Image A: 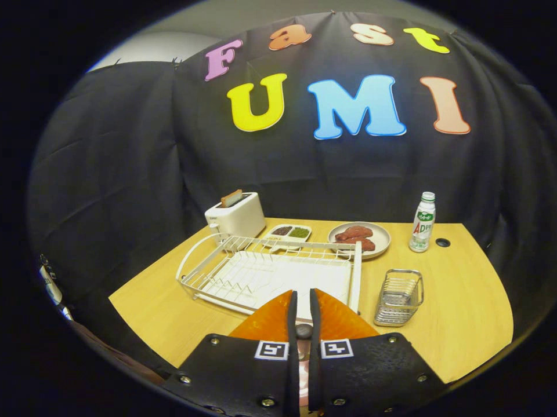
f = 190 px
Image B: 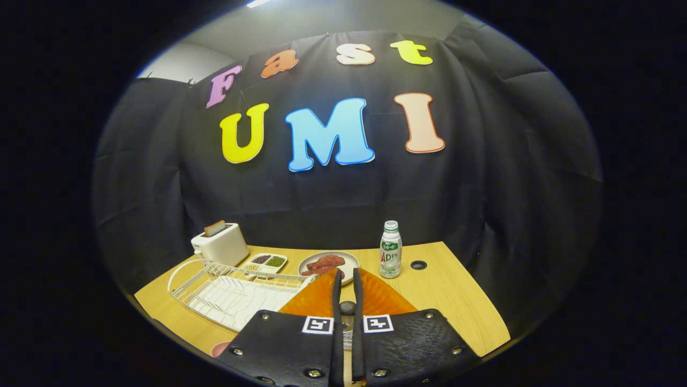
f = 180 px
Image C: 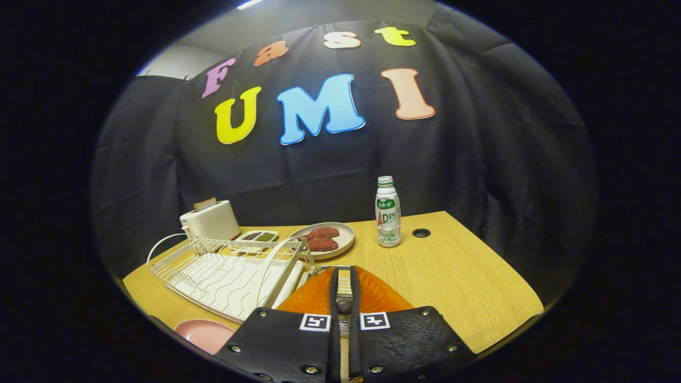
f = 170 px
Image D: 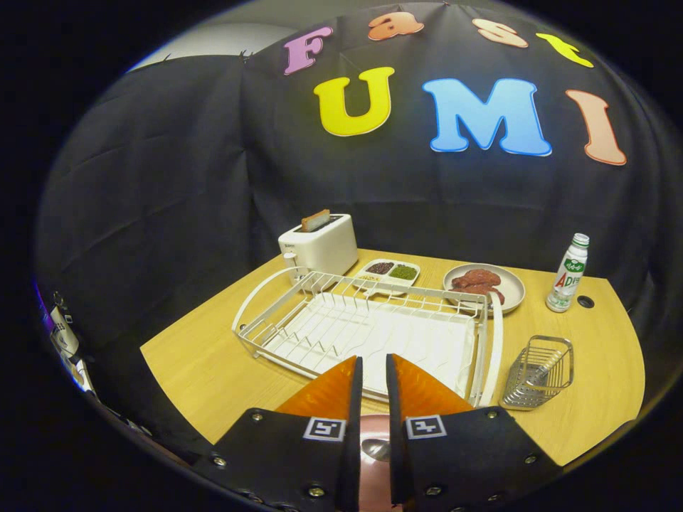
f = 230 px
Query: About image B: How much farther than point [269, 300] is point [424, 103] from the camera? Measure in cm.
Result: Looks like 19.0 centimeters.
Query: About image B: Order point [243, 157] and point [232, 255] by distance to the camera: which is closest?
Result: Looks like point [232, 255].
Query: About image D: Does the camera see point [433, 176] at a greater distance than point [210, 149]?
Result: no
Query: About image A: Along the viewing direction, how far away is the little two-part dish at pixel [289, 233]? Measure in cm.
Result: That's 68.4 centimeters.
